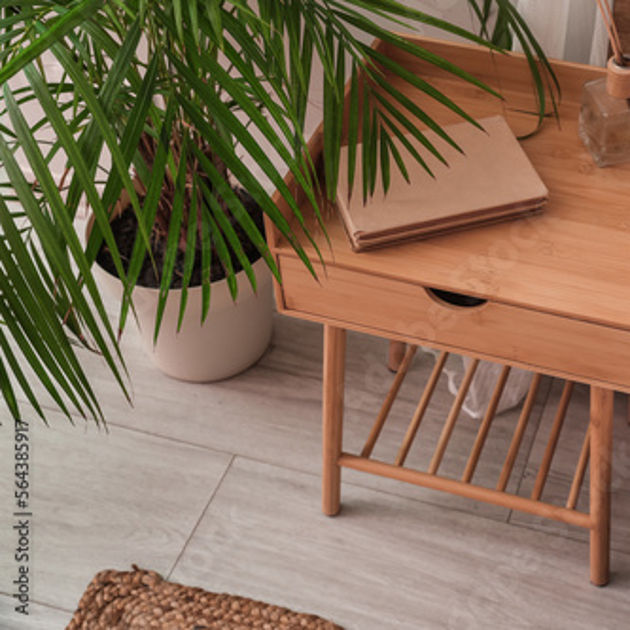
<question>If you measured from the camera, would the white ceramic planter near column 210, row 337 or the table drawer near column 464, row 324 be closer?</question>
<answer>The table drawer</answer>
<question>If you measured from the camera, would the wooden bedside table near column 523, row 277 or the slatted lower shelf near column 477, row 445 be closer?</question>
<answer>The wooden bedside table</answer>
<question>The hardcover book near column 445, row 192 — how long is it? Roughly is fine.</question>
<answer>Around 0.2 m</answer>
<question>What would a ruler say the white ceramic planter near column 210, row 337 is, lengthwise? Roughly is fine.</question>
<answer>Around 0.2 m</answer>
